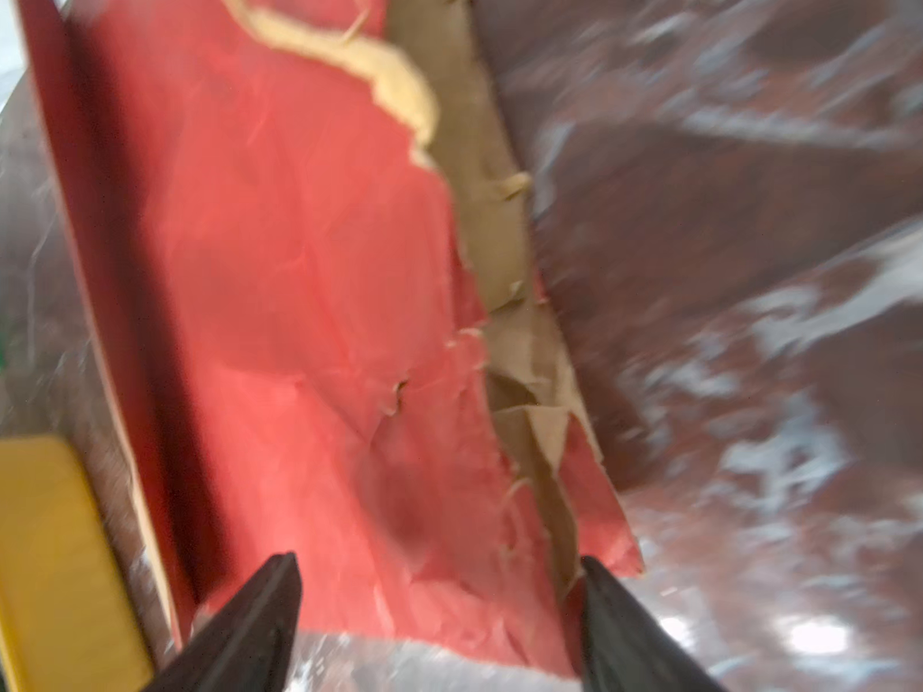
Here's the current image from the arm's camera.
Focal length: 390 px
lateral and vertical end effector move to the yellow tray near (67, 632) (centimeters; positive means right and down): [-22.2, 16.2]
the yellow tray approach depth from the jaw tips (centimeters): 7.5
